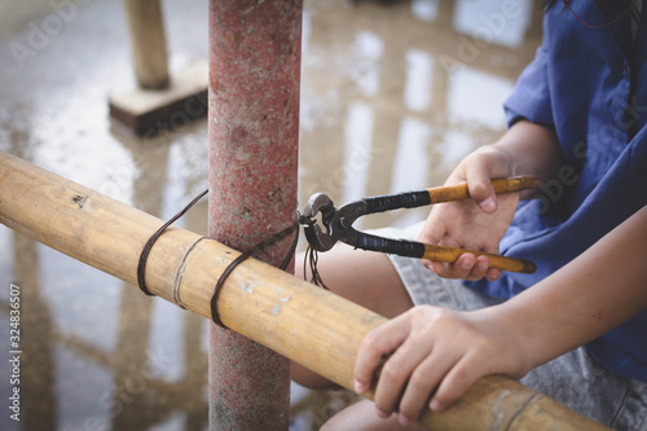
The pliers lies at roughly 0.937 m from the camera.
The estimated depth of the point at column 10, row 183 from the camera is 0.950 m.
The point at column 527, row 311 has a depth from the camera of 0.852 m.
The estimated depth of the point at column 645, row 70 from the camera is 0.994 m.
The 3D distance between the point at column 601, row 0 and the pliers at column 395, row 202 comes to 0.299 m.
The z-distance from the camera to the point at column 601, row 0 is 1.002 m.
